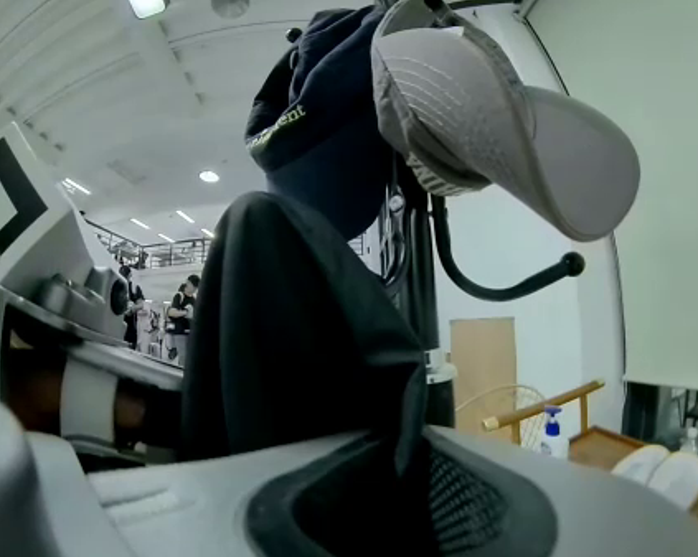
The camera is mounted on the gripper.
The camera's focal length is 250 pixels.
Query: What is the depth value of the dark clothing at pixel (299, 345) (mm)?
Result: Around 102 mm.
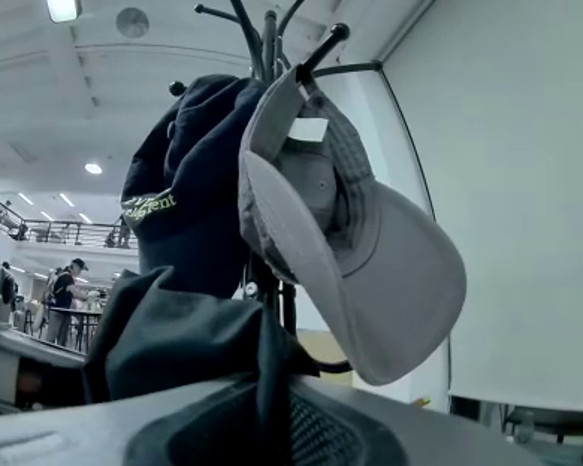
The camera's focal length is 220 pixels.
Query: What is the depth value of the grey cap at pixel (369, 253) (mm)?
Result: Around 171 mm.
